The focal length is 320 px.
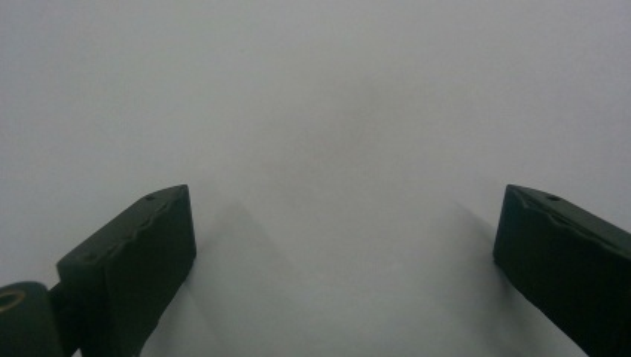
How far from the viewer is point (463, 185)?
4.25 inches

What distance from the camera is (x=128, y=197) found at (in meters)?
0.107

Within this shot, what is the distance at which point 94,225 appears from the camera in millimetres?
102

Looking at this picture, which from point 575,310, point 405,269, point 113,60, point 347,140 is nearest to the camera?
point 575,310

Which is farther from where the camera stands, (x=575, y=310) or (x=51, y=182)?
(x=51, y=182)

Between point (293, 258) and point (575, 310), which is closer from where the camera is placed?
point (575, 310)

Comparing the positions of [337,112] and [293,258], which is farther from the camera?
[337,112]

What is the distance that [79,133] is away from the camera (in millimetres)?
119

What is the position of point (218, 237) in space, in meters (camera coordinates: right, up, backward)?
(-0.030, -0.018, -0.100)

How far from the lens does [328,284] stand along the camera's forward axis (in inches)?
3.70

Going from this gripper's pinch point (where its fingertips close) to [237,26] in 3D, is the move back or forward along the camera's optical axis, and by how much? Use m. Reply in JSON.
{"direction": "forward", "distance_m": 0.033}

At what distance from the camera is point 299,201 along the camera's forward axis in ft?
0.347

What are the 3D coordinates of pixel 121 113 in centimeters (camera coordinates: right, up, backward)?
(-7.4, 2.5, -12.3)

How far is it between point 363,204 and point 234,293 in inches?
1.88

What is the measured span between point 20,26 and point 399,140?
0.579 ft

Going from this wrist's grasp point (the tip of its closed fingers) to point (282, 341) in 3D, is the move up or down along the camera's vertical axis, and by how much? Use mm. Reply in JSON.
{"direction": "down", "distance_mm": 38}

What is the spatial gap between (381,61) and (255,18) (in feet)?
0.202

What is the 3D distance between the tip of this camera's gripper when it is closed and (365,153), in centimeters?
1.7

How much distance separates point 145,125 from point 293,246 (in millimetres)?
73

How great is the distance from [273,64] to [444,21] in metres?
0.080

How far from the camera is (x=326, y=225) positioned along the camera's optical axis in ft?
0.334

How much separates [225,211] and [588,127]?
13.3 centimetres

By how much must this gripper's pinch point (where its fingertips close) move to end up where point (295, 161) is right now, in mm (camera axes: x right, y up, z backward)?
(-16, 12, 0)

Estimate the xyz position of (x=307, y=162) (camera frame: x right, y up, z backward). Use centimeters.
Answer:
(-0.3, 0.5, -11.2)

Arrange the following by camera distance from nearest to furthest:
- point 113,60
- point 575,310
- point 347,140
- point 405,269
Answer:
point 575,310 < point 405,269 < point 347,140 < point 113,60

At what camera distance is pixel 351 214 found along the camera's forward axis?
0.103 m

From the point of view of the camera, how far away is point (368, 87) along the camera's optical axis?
128mm
